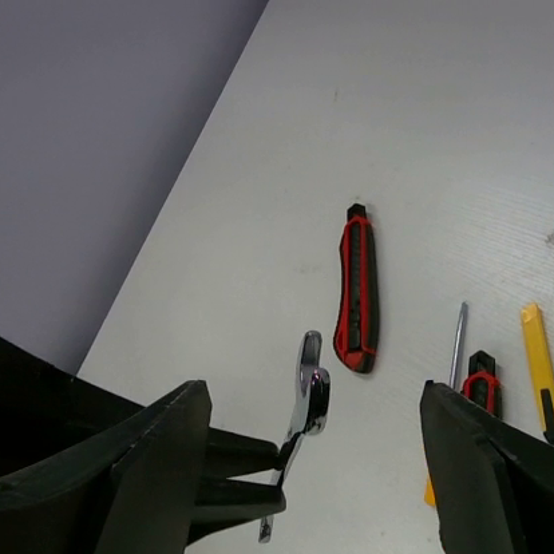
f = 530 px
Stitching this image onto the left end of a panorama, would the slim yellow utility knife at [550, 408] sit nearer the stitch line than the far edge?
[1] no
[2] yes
2

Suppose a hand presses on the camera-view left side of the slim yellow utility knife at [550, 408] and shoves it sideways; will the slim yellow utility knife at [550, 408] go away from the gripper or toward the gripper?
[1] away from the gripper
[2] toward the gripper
1

